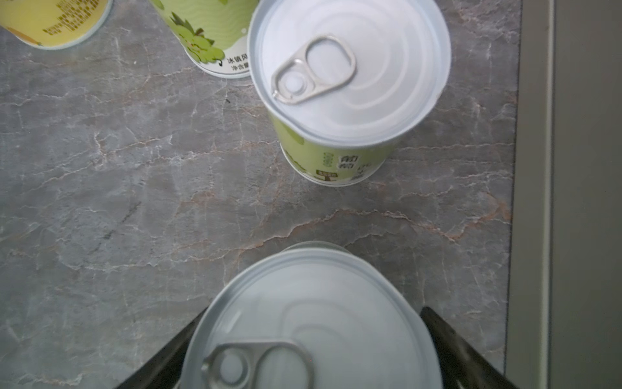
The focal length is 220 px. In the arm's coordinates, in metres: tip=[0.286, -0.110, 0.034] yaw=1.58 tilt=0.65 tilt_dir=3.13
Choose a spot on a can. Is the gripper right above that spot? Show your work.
Can: at (63, 18)
Spot straight below the gripper: (316, 317)
Offset right in the picture ≈ -0.160 m
Offset up in the picture ≈ 0.159 m
Picture right, in the arm's axes = (cos(yaw), sin(yaw)) = (cos(1.58), sin(1.58)) = (-0.009, 1.000)
Picture up, in the arm's axes = (-sin(yaw), cos(yaw)) = (-1.000, -0.009)
Move = offset right × picture right + offset up × picture up = -0.160 × (-0.009, 1.000) + 0.159 × (-1.000, -0.009) = (-0.158, -0.161) m
New position = tip + move = (0.286, -0.110) + (-0.158, -0.161) = (0.128, -0.271) m
Length of the move = √((-0.158)² + (-0.161)²) = 0.226 m
Lined up (within 0.02 m)? 0.226 ≥ 0.02, so no
